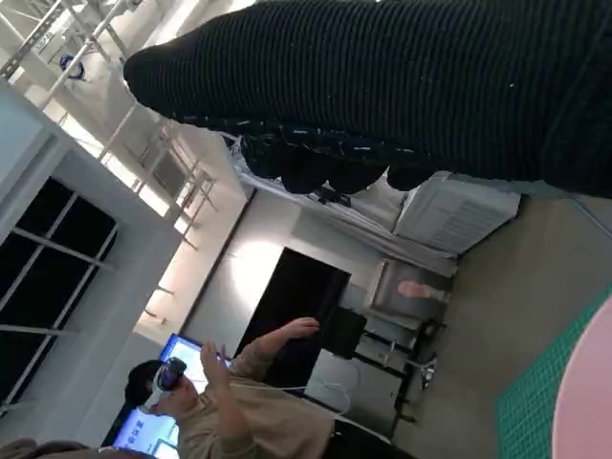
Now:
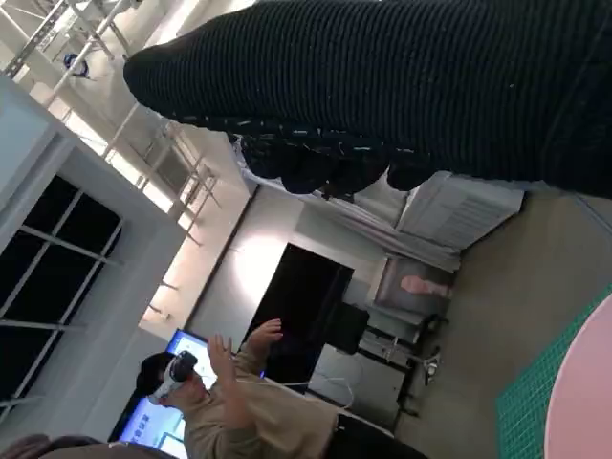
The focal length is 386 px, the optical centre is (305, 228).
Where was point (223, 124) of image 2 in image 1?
on the gripper
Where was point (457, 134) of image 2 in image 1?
on the gripper
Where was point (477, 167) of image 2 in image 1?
on the gripper
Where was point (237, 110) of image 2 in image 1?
on the gripper
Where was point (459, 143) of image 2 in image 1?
on the gripper
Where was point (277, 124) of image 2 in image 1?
on the gripper
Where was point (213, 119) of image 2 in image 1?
on the gripper
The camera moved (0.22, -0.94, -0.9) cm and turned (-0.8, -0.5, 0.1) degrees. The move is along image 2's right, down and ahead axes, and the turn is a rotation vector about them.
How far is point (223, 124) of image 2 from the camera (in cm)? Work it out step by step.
Match in image 1: it moves with the camera, so can't triangulate
Depth ≈ 8.4 cm
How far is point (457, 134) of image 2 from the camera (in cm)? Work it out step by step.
Match in image 1: it moves with the camera, so can't triangulate
Depth ≈ 6.4 cm
